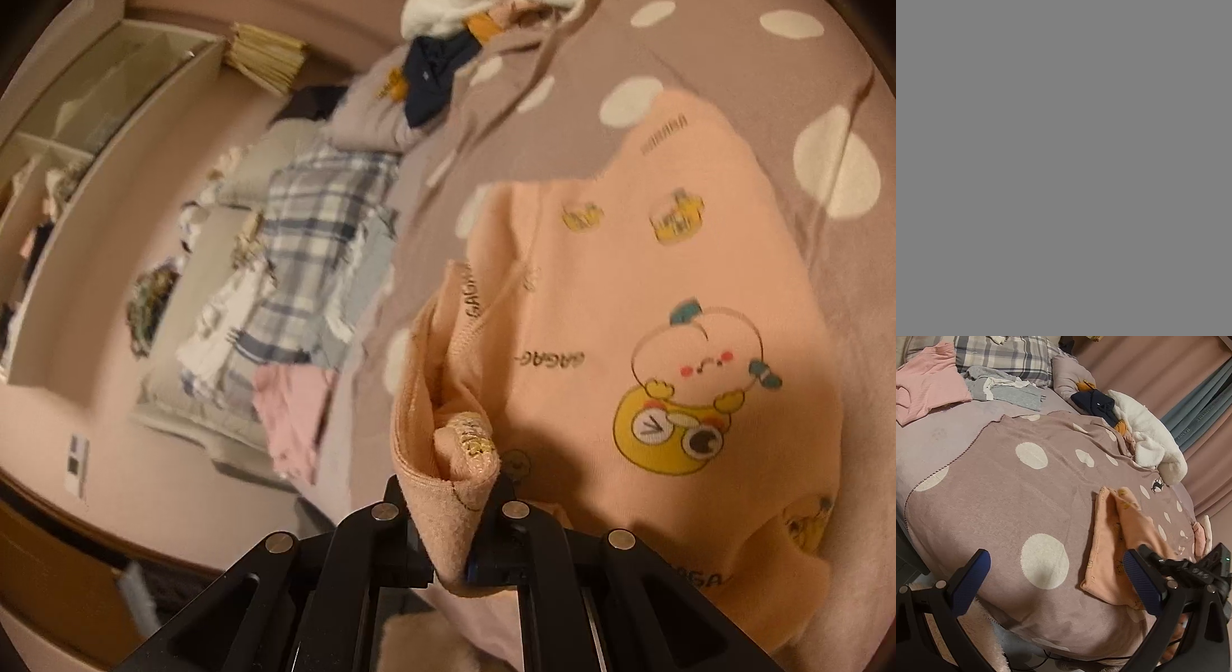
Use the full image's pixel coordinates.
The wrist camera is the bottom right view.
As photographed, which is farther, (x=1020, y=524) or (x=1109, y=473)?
(x=1109, y=473)

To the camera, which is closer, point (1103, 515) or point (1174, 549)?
point (1103, 515)

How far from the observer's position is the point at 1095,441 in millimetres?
482

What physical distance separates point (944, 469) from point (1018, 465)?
112mm

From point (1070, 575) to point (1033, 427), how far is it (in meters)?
0.307

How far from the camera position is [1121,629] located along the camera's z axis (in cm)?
16.8

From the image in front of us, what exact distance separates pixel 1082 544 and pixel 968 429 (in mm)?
255

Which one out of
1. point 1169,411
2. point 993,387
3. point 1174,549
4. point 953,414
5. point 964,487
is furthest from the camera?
point 1169,411

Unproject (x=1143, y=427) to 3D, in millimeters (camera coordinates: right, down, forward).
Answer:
(367, -350, 597)

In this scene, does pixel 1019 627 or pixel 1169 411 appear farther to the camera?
pixel 1169 411

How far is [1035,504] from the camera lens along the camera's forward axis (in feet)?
0.682

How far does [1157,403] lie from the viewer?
3.161ft

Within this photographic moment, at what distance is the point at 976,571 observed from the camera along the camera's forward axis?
80mm

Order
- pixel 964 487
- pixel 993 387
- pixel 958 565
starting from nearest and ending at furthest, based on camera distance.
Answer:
pixel 958 565
pixel 964 487
pixel 993 387

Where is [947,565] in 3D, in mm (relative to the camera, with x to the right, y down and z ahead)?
(-133, 71, 134)

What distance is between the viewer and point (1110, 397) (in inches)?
25.25

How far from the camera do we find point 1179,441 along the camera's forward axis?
1048 millimetres

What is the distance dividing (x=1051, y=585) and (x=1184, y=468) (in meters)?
0.762

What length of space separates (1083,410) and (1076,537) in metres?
0.613

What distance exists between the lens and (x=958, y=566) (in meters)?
0.127

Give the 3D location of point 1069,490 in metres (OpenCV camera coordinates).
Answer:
(0.009, -0.023, 0.267)

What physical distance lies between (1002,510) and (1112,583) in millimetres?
181

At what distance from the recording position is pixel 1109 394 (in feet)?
2.110
